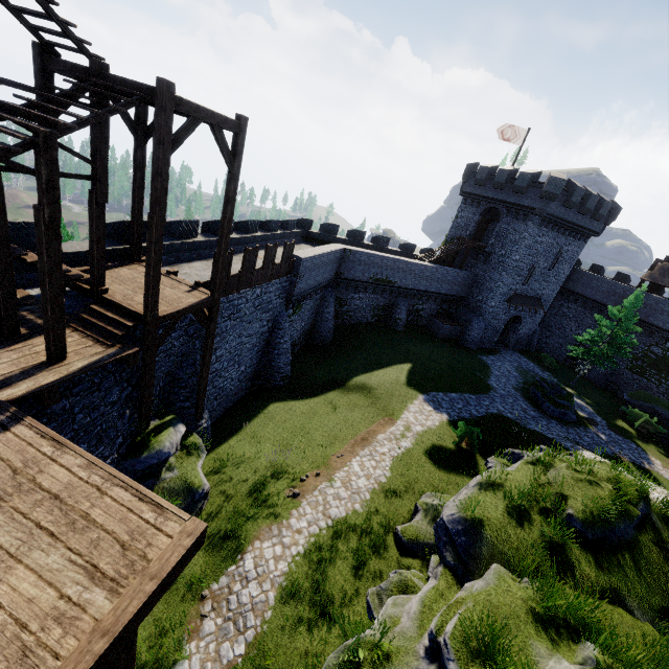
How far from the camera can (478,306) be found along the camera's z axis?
116ft

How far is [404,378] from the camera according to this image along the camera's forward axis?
24953 millimetres

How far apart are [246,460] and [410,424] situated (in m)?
9.58

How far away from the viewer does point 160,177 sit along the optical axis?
8.27 metres

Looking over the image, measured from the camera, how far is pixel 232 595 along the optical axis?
10.0 metres

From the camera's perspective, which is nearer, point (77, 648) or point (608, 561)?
point (77, 648)

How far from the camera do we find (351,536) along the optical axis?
1238cm

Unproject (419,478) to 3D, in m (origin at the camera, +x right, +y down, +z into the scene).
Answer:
(4.07, 6.88, 16.00)

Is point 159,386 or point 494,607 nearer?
point 494,607

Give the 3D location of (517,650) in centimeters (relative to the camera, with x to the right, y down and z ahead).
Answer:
(329, 568, 601)

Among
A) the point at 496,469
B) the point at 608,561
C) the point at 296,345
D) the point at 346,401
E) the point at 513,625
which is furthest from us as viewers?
the point at 296,345

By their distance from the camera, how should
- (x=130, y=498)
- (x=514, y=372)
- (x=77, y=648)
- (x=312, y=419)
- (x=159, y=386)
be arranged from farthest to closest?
(x=514, y=372), (x=312, y=419), (x=159, y=386), (x=130, y=498), (x=77, y=648)

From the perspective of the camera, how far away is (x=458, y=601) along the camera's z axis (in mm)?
7133

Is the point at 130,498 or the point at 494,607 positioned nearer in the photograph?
the point at 130,498

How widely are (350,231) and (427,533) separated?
87.6 feet

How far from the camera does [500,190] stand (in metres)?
33.4

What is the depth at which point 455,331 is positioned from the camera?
35906mm

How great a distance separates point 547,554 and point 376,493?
23.0ft

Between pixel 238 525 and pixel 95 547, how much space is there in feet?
26.7

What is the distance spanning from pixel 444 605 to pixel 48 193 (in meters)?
12.2

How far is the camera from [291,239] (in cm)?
2772

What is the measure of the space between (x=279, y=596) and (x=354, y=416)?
449 inches

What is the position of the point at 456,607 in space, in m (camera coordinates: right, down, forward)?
(2.55, 5.73, 7.02)
